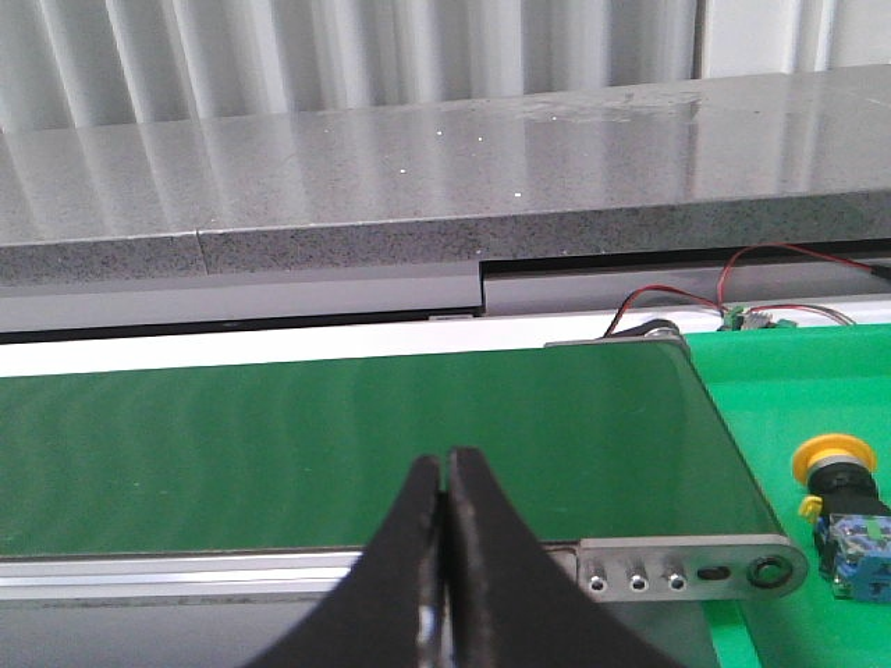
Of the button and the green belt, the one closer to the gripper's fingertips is the green belt.
